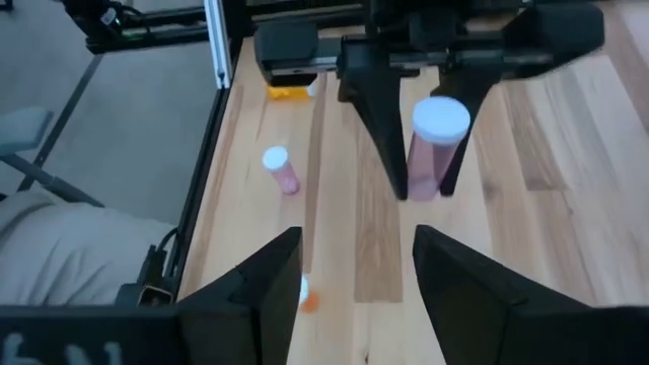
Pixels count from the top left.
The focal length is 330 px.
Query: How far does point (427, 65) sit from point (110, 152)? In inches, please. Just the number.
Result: 71.0
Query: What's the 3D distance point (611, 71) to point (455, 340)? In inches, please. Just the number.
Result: 18.6
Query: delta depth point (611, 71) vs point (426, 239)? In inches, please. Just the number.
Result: 11.7
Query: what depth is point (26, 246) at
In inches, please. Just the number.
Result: 23.8
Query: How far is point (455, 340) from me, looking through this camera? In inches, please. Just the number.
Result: 3.1
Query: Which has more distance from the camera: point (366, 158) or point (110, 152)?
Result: point (110, 152)
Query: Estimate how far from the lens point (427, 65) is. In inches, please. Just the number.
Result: 7.6
